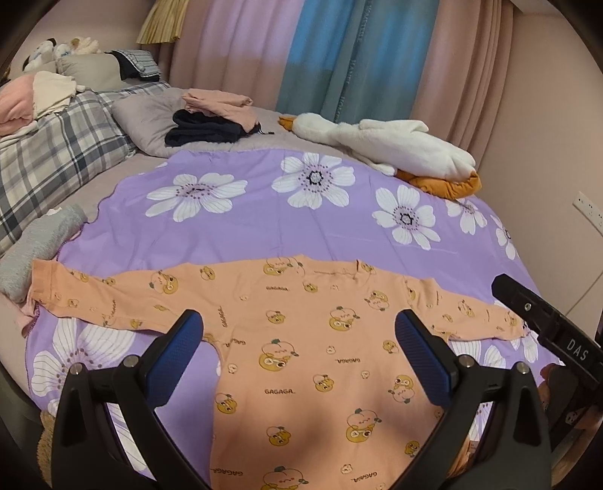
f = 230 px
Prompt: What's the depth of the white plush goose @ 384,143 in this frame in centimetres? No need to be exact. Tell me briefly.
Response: In this image, the depth of the white plush goose @ 384,143 is roughly 69 centimetres.

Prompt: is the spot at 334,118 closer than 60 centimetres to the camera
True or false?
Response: False.

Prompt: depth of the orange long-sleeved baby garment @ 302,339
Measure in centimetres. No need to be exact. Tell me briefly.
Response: In this image, the depth of the orange long-sleeved baby garment @ 302,339 is roughly 28 centimetres.

